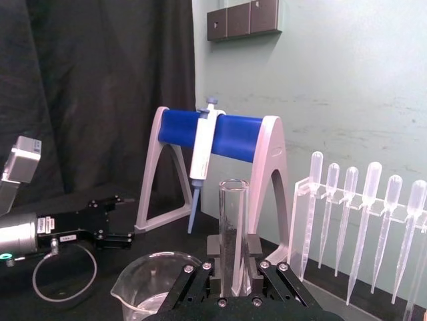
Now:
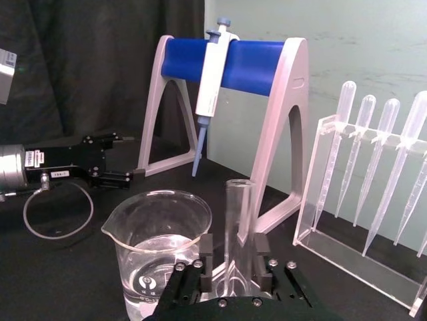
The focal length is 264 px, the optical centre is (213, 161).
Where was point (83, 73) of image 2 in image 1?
[85, 135]
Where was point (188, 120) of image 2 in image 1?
[183, 177]
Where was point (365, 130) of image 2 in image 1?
[334, 191]
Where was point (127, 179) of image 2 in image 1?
[129, 240]
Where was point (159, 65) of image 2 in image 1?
[156, 132]
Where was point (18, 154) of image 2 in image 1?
[32, 222]
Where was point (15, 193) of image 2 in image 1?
[24, 257]
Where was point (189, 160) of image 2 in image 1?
[184, 214]
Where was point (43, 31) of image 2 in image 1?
[52, 101]
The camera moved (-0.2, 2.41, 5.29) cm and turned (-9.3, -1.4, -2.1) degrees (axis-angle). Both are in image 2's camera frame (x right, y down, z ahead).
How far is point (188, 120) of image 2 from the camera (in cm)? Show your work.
Match in image 1: (183, 177)
Lens distortion: small
Corrected for the turn = (183, 177) rotated by (9.3, 1.4, 2.1) degrees = (190, 133)
Shift in y = 133 - 120 = 13 px
Pixels from centre = 133 - 161 = -28 px
Depth = (focal length * move down - pixels from centre * move ahead) / shift = (264 * 2.41 - (-28) * 5.29) / 13 = (636.24 - (-148.12)) / 13 = 784.36 / 13 = 60.3 cm
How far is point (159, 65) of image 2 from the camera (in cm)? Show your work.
Match in image 1: (156, 132)
Lens distortion: small
Corrected for the turn = (156, 132) rotated by (9.3, 1.4, 2.1) degrees = (163, 86)
Shift in y = 86 - 65 = 21 px
Pixels from centre = 86 - 161 = -75 px
Depth = (focal length * move down - pixels from centre * move ahead) / shift = (264 * 2.41 - (-75) * 5.29) / 21 = (636.24 - (-396.75)) / 21 = 1032.99 / 21 = 49.2 cm
